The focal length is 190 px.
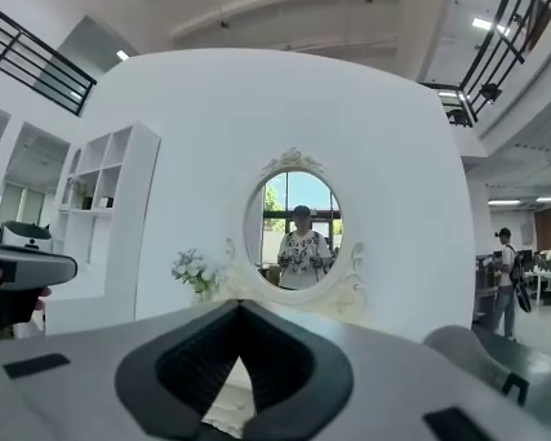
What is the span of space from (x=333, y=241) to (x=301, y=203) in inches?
8.94

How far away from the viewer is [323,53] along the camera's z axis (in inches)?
151.38

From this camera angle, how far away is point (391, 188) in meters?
0.846

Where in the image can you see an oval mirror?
(301,219)

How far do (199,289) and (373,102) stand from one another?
1311mm

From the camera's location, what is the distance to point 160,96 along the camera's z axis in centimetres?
125.4

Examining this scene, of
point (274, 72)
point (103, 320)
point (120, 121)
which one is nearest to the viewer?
point (103, 320)

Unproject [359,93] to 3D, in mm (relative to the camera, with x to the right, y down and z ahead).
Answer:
(491, -687, 936)

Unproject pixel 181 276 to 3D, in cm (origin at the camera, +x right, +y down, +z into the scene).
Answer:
(-41.8, 26.3, 80.1)

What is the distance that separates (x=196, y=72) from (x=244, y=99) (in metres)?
0.623

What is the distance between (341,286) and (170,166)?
3.829ft

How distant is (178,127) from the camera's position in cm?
113.9

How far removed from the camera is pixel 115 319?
86.7cm

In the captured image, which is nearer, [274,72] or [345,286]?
[345,286]

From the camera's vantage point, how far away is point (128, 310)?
96.1cm

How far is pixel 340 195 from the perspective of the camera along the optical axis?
0.880 m

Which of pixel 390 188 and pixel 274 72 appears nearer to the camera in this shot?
pixel 390 188

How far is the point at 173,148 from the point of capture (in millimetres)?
1115
